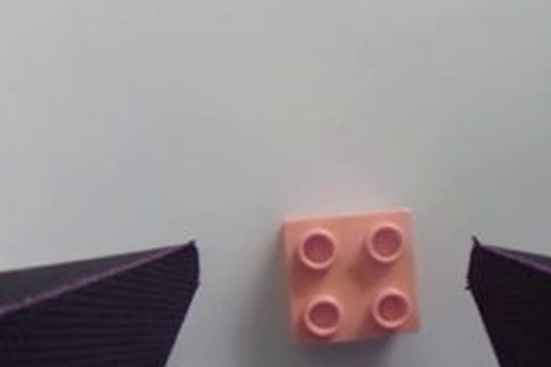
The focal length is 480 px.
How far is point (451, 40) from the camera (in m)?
0.145
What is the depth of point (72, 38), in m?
0.135
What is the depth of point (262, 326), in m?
0.124
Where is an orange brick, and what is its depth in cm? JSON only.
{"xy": [353, 277], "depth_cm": 10.8}
